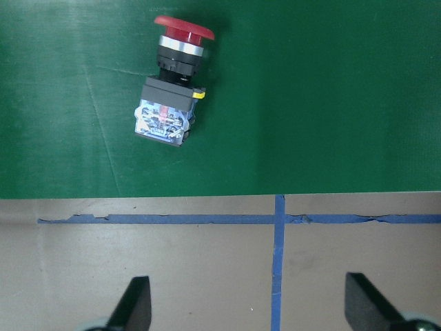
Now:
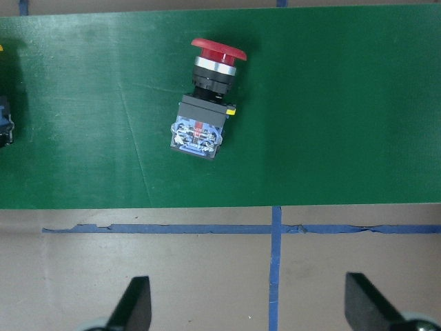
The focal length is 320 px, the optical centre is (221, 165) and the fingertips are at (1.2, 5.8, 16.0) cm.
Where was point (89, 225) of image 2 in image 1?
[86, 216]
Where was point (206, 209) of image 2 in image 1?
[206, 199]
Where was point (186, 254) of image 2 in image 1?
[186, 245]
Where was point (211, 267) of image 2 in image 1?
[212, 259]
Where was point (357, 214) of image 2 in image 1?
[363, 204]
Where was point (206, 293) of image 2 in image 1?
[207, 285]
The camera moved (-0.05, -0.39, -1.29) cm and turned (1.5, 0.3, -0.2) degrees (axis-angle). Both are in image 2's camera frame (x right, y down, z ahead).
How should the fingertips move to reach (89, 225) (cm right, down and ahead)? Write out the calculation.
Match in image 1: (86, 216)
Lens distortion: small
With the camera's turn undone = (86, 216) rotated by (-1.5, -0.3, 0.2) degrees = (83, 224)
Disparity in x = 83 - 89 = -6 px, too small to triangulate
Estimated depth: about 34.3 cm
Right of the camera = (x - centre x) * depth / focal length = (89 - 221) * 34.3 / 320 = -14.1 cm
Down from the camera = (y - centre y) * depth / focal length = (225 - 165) * 34.3 / 320 = 6.4 cm
Offset = (right, down, depth) - fingertips = (-14.1, 6.4, 34.3) - (1.2, 5.8, 16.0) = (-15.3, 0.6, 18.3) cm
Is that point where the fingertips would close? no
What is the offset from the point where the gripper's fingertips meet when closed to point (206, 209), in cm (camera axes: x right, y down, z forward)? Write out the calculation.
Match in image 1: (206, 199)
Lens distortion: small
With the camera's turn undone = (206, 199) rotated by (-1.5, -0.3, 0.2) degrees = (204, 207)
Disparity in x = 204 - 206 = -2 px, too small to triangulate
Estimated depth: about 33.7 cm
Right of the camera = (x - centre x) * depth / focal length = (206 - 221) * 33.7 / 320 = -1.6 cm
Down from the camera = (y - centre y) * depth / focal length = (209 - 165) * 33.7 / 320 = 4.6 cm
Offset = (right, down, depth) - fingertips = (-1.6, 4.6, 33.7) - (1.2, 5.8, 16.0) = (-2.8, -1.2, 17.7) cm
Is that point where the fingertips would close? no
